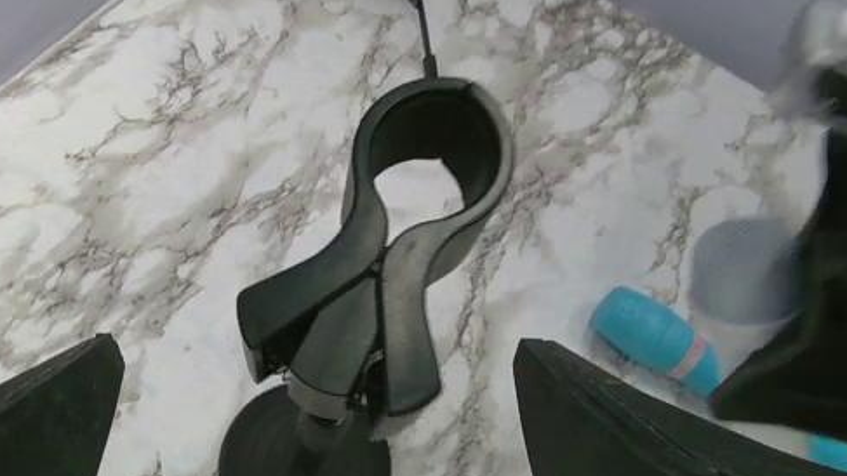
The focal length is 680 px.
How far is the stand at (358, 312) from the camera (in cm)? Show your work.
Physical span ≈ 4.3 cm
Endpoints: (262, 281), (430, 336)
Span in the image = √((430 - 262)² + (336 - 281)²) = 177 px
Depth = focal length × physical span / span in the image = 680 × 4.3 / 177 = 16.5 cm
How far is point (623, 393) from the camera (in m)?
0.106
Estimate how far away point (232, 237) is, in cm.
50.4
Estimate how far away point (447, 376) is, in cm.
48.0
